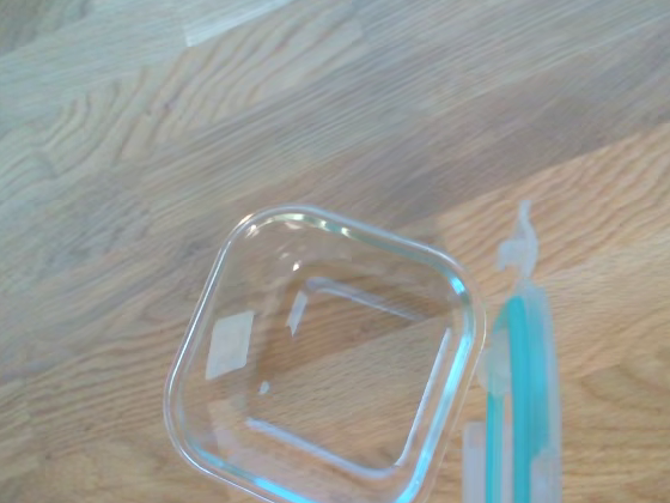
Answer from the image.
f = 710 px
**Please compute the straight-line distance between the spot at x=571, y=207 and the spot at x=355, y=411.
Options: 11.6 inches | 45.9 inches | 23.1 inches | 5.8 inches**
5.8 inches

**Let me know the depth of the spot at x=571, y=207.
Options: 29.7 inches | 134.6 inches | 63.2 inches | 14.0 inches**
14.0 inches

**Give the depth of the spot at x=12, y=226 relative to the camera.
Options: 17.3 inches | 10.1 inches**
17.3 inches

